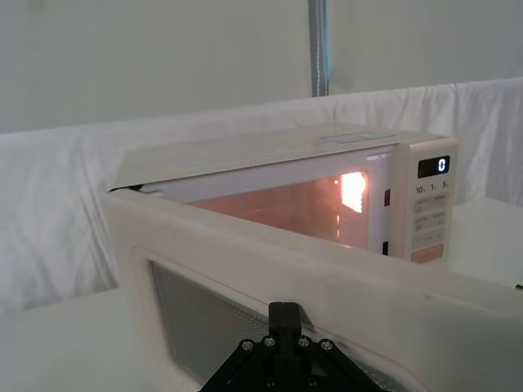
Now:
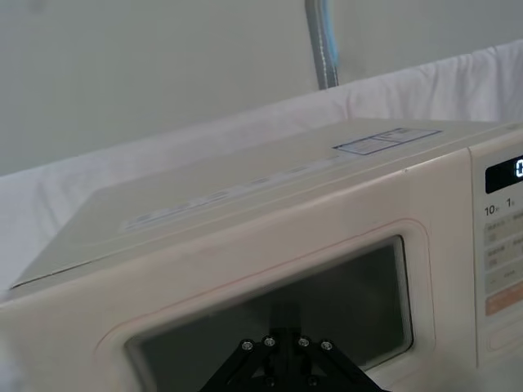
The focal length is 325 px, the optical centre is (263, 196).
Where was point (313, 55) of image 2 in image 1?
[310, 67]
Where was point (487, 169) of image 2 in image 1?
[419, 161]
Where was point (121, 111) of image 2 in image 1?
[140, 90]
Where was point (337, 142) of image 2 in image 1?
[323, 135]
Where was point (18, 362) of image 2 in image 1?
[113, 233]
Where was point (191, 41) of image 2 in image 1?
[209, 39]
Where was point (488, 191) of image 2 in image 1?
[419, 176]
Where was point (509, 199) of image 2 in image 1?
[432, 185]
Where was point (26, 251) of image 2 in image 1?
[57, 194]
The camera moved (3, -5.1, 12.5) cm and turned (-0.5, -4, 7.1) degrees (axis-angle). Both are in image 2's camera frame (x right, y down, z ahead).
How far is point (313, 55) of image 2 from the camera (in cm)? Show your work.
In image 1: (310, 67)
Lens distortion: small
Corrected for the turn = (310, 67) rotated by (0.5, 4, -7.1) degrees = (317, 56)
Disparity in x = 317 - 313 = 4 px, too small to triangulate
Estimated depth: about 80.7 cm
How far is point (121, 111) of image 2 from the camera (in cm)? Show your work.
In image 1: (140, 90)
Lens distortion: small
Corrected for the turn = (140, 90) rotated by (0.5, 4, -7.1) degrees = (153, 104)
Disparity in x = 153 - 121 = 32 px
Pixels from centre = 153 - 263 = -110 px
Depth = (focal length * move right - pixels from centre * move ahead) / disparity = (325 * 3 - (-110) * 12.5) / 32 = (975 - (-1375)) / 32 = 2350 / 32 = 73.4 cm
